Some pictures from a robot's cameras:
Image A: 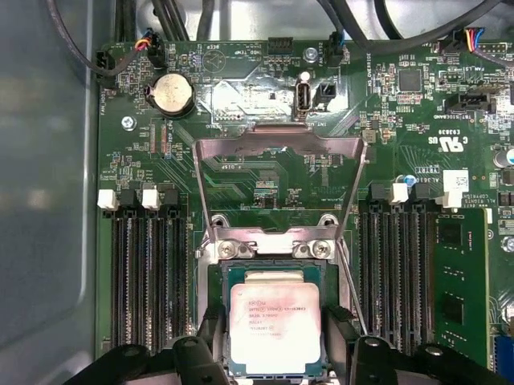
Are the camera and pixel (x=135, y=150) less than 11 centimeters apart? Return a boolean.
false
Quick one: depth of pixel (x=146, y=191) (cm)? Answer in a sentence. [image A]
I'd say 14.5 centimeters.
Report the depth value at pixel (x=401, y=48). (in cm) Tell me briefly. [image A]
Roughly 15.8 centimeters.
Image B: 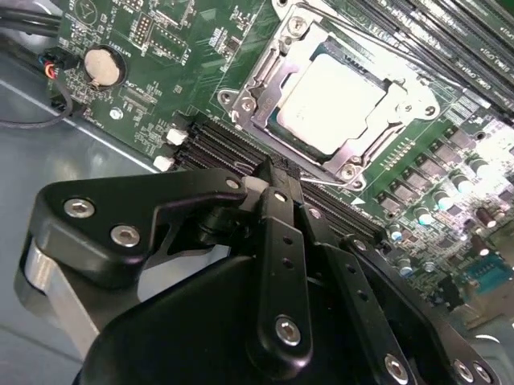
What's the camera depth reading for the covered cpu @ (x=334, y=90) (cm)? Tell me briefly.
Roughly 16.1 centimeters from the viewpoint.
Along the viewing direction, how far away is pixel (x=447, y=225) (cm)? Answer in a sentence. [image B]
The depth is 20.2 centimeters.
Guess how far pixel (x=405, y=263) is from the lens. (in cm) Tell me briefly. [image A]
Estimated at 15.7 centimeters.
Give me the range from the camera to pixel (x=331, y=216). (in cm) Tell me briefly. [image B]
About 20.8 centimeters.
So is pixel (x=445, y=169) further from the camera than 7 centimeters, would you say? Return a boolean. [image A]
true
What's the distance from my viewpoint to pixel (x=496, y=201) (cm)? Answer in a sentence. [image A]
The camera is 16.2 centimeters from pixel (x=496, y=201).
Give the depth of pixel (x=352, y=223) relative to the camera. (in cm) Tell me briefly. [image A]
Estimated at 16.1 centimeters.
